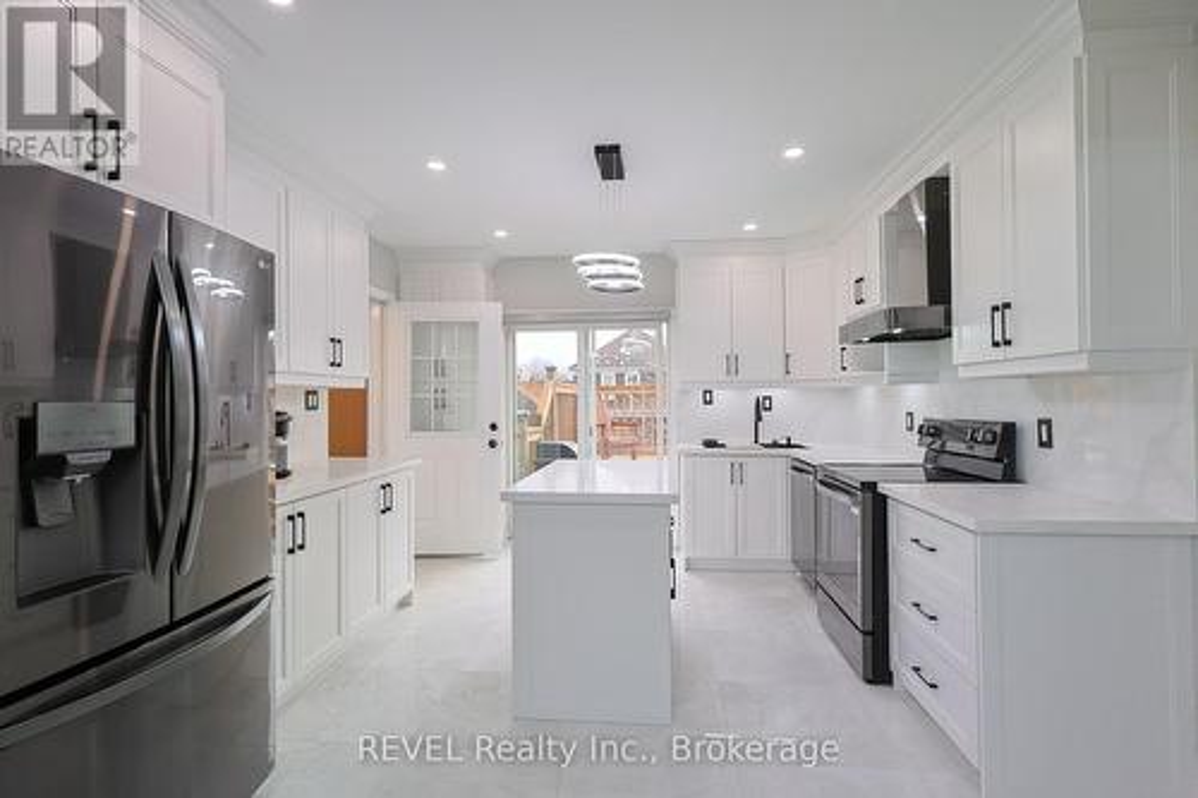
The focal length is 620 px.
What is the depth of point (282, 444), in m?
3.121
